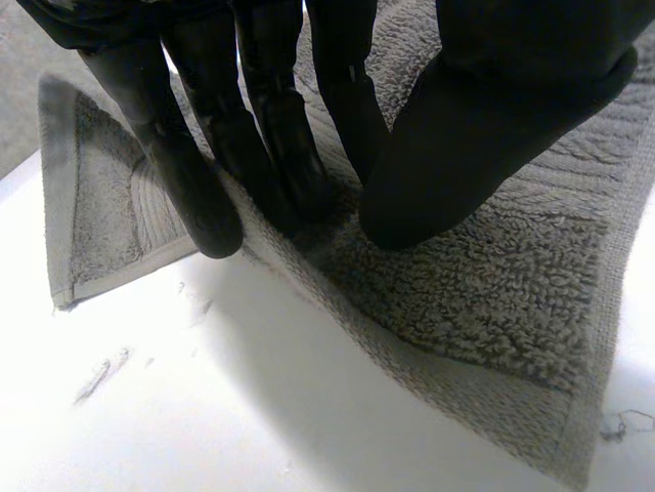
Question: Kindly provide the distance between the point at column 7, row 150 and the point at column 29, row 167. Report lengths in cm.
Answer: 6 centimeters.

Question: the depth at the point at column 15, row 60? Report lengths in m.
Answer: 0.54 meters.

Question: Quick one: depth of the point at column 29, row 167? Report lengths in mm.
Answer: 539 millimeters.

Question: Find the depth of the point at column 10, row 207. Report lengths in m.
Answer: 0.46 meters.

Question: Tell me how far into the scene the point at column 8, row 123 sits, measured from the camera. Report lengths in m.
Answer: 0.56 meters.

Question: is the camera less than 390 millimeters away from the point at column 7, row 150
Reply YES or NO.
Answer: NO.

